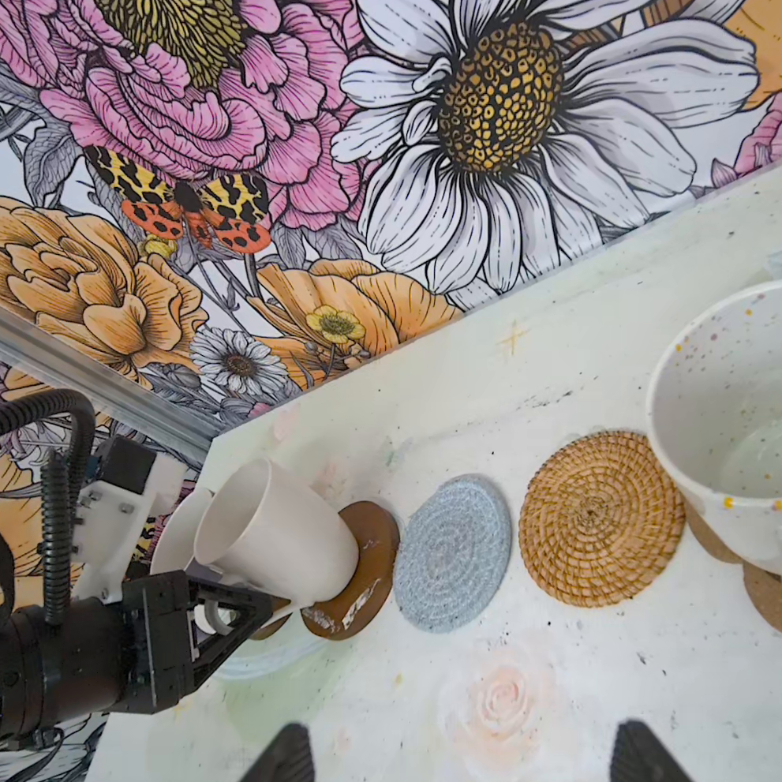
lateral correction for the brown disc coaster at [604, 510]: Right.
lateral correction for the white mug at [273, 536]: Left.
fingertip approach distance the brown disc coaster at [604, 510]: 20.8 cm.
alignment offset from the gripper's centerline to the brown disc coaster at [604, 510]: Right by 9.1 cm, down by 8.9 cm.
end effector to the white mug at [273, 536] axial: 23.4 cm.
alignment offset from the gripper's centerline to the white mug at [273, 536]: Left by 12.2 cm, down by 12.4 cm.
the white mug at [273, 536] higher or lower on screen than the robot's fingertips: Higher.
